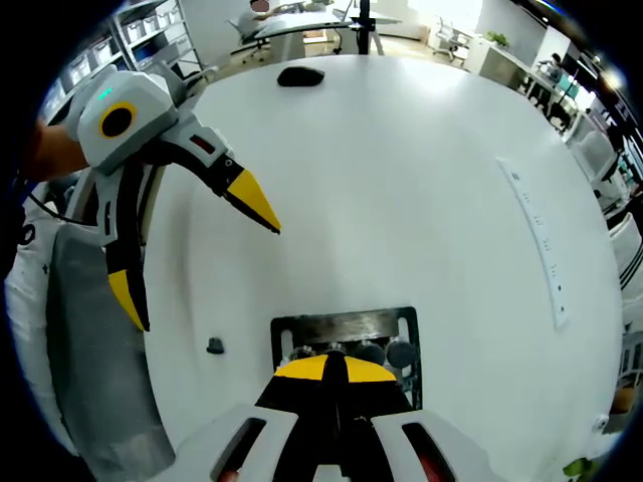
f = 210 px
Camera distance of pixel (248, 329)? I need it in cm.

Somewhere near 18.6 centimeters.

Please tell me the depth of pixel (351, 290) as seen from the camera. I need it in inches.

It's roughly 7.8 inches from the lens.

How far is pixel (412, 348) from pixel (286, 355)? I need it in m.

0.114 meters

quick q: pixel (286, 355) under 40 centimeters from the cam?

yes

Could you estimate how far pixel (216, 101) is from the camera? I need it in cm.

32.1 centimeters.

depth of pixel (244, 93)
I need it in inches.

The camera is 12.6 inches from pixel (244, 93).

